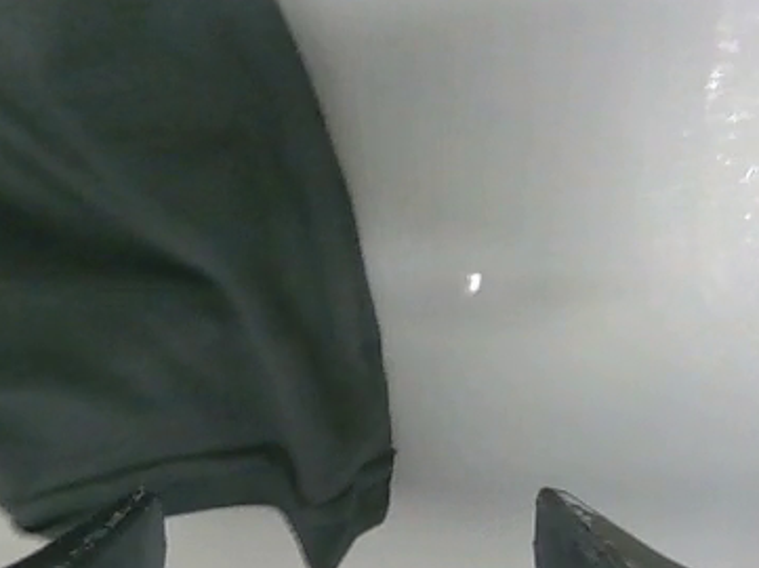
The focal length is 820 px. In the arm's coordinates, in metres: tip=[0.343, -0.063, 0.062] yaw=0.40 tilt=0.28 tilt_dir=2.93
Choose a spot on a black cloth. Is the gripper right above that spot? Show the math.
Black cloth: at (5, 211)
Going straight down, the gripper lands at: (396, 359)
Offset right in the image ≈ -0.078 m
Offset up in the image ≈ 0.036 m
Image right, in the arm's axes = (cos(yaw), sin(yaw)) = (cos(0.40), sin(0.40)) = (0.921, 0.389)
Image up, in the arm's axes = (-sin(yaw), cos(yaw)) = (-0.389, 0.921)
Move = offset right × image right + offset up × image up = -0.078 × (0.921, 0.389) + 0.036 × (-0.389, 0.921) = (-0.086, 0.003) m
Target = tip + move = (0.343, -0.063) + (-0.086, 0.003) = (0.257, -0.060) m
Distance to move = √((-0.086)² + 0.003²) = 0.086 m
Lined up (within 0.02 m)? 0.086 ≥ 0.02, so no
